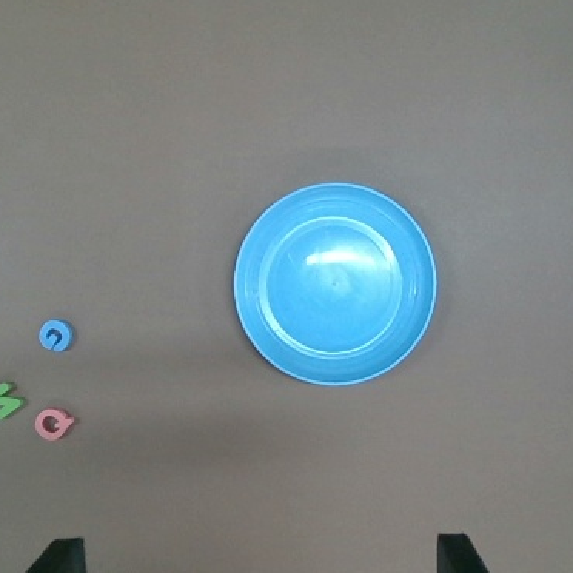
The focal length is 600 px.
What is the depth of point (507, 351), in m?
0.610
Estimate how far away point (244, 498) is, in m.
0.625
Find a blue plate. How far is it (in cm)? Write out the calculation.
Pixel: (336, 276)
Endpoints: (234, 284), (435, 284)
Size in pixels = 435 - 234 = 201 px
True size: about 19.6 cm
Distance = focal length * true size / size in pixels = 600 * 19.6 / 201 = 58.5 cm
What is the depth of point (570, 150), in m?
0.593
